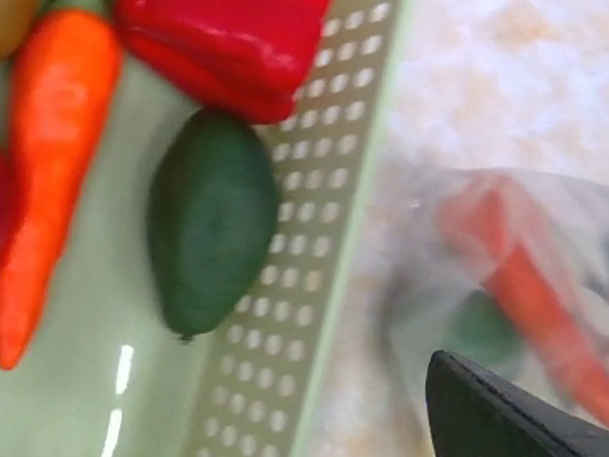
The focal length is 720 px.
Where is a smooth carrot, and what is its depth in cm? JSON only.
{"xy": [70, 52], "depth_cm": 27.6}
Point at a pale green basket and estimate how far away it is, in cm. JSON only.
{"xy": [150, 427], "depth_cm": 34.3}
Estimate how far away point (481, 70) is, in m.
0.43
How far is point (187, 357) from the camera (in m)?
0.35
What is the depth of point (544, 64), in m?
0.46
